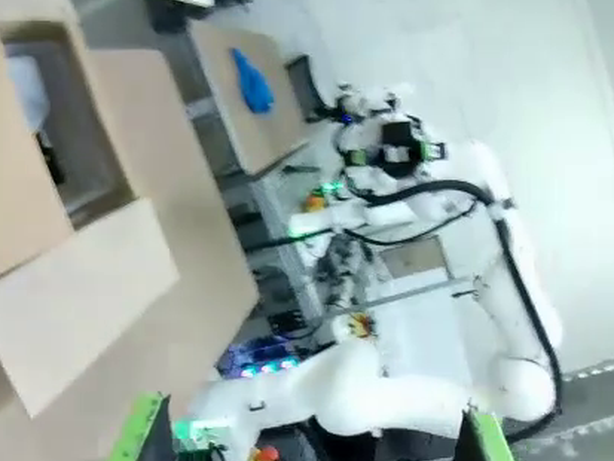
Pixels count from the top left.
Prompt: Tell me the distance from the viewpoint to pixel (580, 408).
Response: 330 cm.

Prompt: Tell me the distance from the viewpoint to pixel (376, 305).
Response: 218 cm.

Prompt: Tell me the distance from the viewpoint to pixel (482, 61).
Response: 314 cm.

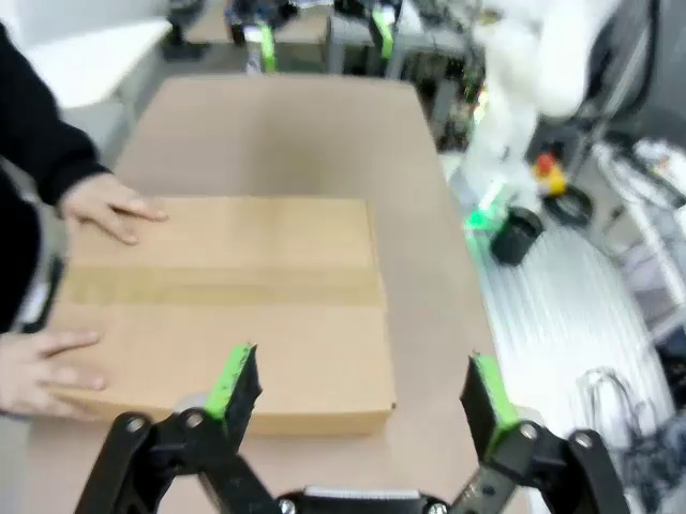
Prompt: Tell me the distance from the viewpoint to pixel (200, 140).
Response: 66 cm.

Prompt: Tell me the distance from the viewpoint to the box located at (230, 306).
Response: 35 cm.

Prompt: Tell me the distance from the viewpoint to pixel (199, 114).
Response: 71 cm.

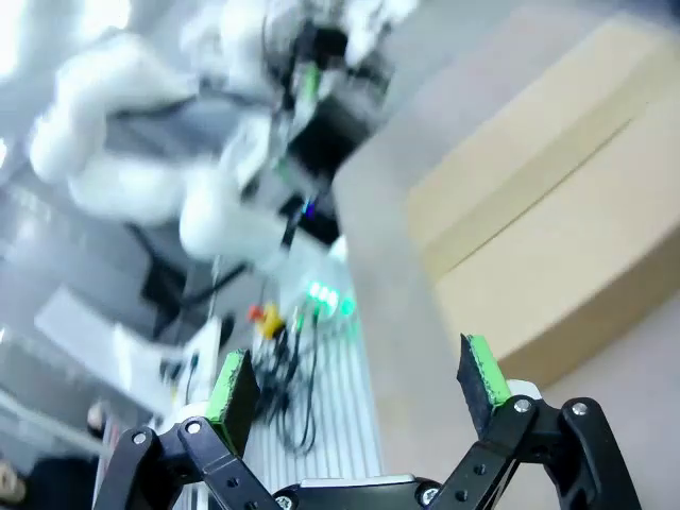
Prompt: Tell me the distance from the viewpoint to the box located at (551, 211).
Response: 28 cm.

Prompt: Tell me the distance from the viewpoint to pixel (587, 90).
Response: 30 cm.

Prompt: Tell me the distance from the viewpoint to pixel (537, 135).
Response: 33 cm.

